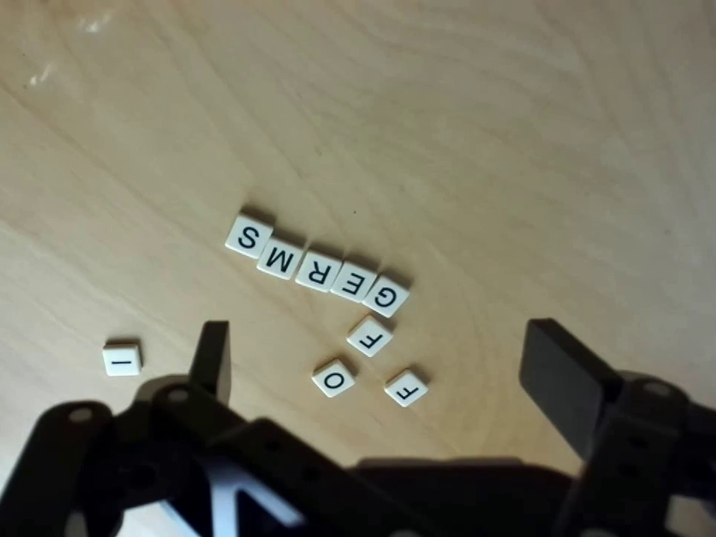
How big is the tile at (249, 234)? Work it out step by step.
Actual size ≈ 1.9 cm
Endpoints: (241, 254), (256, 220)
Size in pixels = sqrt((256 - 241)^2 + (254 - 220)^2) = 37 px
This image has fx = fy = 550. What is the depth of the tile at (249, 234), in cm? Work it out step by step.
Depth = focal length * actual size / size in pixels = 550 * 1.9 / 37 = 28.2 cm
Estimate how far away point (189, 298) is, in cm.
28.5
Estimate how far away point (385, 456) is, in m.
0.34
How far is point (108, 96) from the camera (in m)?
0.24
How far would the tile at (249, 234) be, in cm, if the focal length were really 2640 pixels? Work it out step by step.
Depth = focal length * actual size / size in pixels = 2640 * 1.9 / 37 = 135.6 cm
